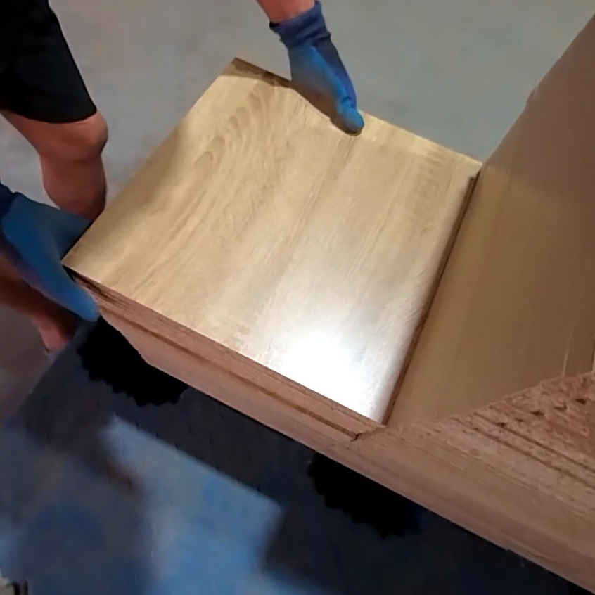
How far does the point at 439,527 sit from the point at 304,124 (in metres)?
0.728

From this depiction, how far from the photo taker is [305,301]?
43.5 cm

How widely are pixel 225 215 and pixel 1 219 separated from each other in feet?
0.698

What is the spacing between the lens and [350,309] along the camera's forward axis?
43.9 cm

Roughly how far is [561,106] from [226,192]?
338 millimetres

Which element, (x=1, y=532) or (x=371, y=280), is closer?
(x=371, y=280)

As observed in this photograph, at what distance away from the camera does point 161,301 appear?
41.5cm

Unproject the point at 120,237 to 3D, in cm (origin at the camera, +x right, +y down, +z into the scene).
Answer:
(-19.1, -6.5, 44.1)

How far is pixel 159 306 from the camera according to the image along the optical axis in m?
0.413

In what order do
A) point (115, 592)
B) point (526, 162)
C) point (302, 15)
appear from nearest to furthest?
point (526, 162), point (302, 15), point (115, 592)

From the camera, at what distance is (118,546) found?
2.303 feet

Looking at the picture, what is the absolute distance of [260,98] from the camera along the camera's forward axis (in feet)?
1.799

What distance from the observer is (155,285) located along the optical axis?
42.3 centimetres

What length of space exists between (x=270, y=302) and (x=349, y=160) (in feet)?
0.730

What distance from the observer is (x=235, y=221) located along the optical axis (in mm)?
466

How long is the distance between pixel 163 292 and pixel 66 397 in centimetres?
50.8

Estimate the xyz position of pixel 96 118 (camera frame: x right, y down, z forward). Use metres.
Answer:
(-0.312, -0.278, 0.635)

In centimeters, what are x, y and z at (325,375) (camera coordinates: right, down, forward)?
(2.8, 7.7, 40.5)

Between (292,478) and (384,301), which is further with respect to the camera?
(292,478)

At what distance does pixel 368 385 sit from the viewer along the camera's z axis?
407mm

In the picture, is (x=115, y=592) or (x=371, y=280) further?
(x=115, y=592)

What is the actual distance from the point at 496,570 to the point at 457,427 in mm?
653

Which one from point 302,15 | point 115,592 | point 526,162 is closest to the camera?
point 526,162
